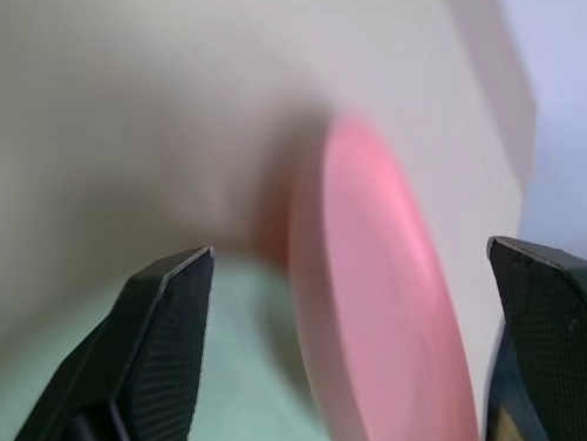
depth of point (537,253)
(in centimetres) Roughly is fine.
Around 8 centimetres
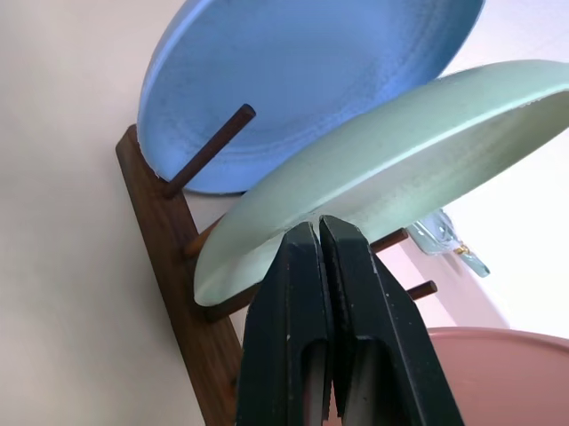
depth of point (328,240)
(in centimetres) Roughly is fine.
Around 8 centimetres
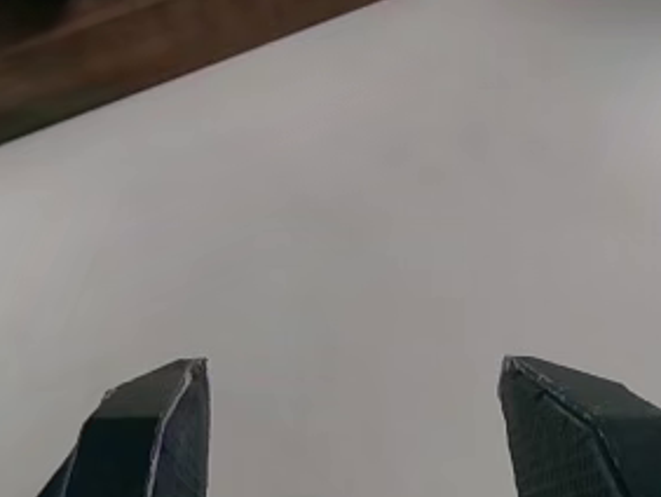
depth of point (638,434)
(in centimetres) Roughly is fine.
Around 8 centimetres
